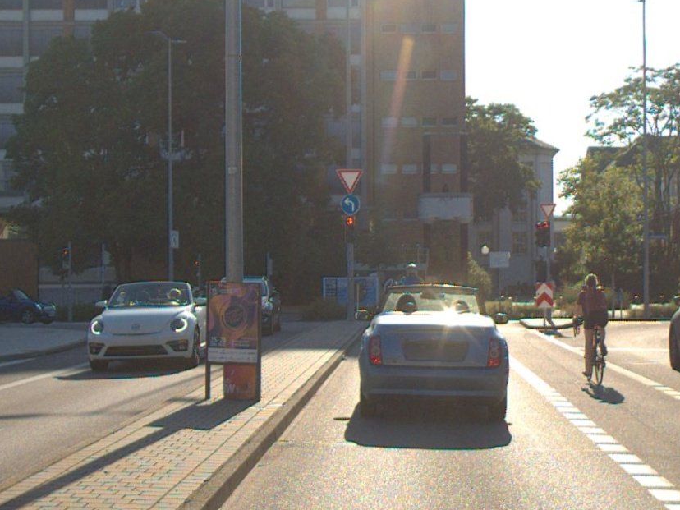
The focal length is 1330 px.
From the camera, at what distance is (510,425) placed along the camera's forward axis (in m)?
13.7

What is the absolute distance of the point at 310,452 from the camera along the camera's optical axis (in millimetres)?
11383

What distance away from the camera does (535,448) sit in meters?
12.0

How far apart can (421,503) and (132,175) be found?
7212 cm

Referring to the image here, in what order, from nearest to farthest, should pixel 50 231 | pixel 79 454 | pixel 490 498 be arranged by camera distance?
pixel 490 498, pixel 79 454, pixel 50 231

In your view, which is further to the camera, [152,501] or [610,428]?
[610,428]

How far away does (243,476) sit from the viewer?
9.72 meters

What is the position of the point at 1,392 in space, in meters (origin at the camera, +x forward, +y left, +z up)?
(18.08, 4.58, -1.78)

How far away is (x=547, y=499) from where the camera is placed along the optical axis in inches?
361

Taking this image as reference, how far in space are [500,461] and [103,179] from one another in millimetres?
69417

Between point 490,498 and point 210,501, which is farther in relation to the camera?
point 490,498

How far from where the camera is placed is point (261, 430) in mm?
11872

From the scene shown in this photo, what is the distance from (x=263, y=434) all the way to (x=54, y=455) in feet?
5.93

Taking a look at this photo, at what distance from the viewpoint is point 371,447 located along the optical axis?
38.8ft

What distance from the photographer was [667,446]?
12269 mm

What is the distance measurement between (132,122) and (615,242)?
30379mm

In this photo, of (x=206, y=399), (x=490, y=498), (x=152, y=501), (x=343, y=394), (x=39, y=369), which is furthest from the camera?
(x=39, y=369)

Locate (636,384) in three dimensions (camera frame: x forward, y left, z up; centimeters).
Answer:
(1911, -429, -179)

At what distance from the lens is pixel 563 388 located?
18.0m

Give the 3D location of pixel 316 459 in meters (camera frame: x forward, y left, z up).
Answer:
(11.07, 0.19, -1.63)

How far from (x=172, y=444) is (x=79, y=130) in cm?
6995

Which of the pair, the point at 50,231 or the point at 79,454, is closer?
the point at 79,454

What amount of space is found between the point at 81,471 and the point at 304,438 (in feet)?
11.0
